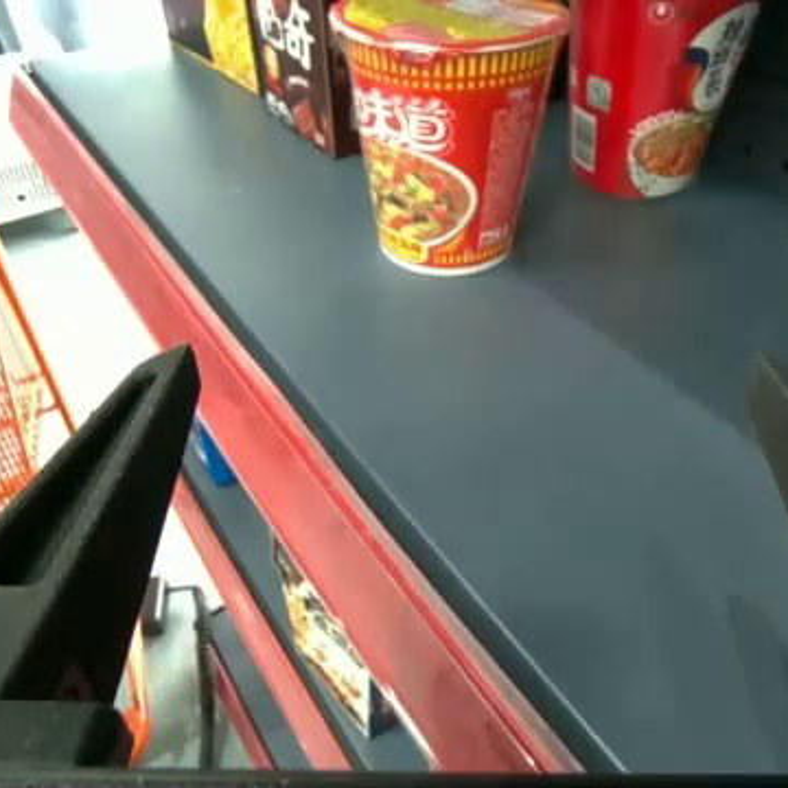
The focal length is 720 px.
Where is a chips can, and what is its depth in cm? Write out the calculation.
Pixel: (655, 47)
Edge pixels: (572, 99), (723, 99)
Size in the image = 723 − 572 = 151 px
True size ≈ 8.2 cm
Depth = focal length × true size ÷ size in the image = 720 × 8.2 ÷ 151 = 39.1 cm
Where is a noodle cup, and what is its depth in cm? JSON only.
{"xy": [452, 58], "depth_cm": 29.5}
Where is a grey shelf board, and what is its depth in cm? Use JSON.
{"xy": [519, 395], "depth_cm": 31.6}
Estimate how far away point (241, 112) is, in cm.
51.6
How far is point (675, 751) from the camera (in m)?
0.21
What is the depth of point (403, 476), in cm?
28.6
